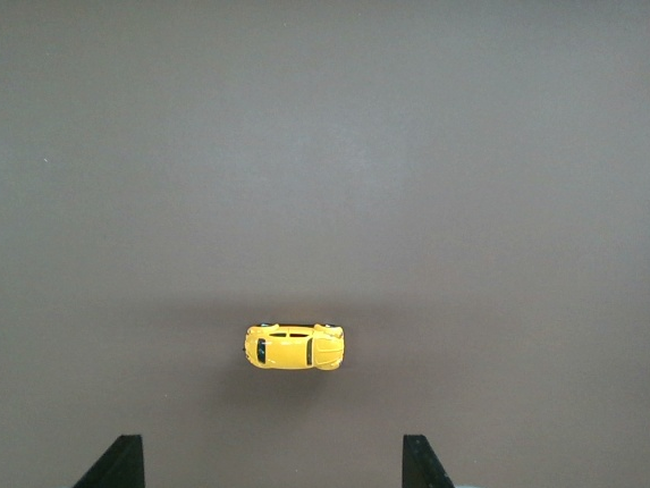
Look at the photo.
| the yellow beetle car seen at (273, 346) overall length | 4.1 inches |
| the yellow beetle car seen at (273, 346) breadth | 1.8 inches |
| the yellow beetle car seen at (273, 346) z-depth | 17.7 inches |
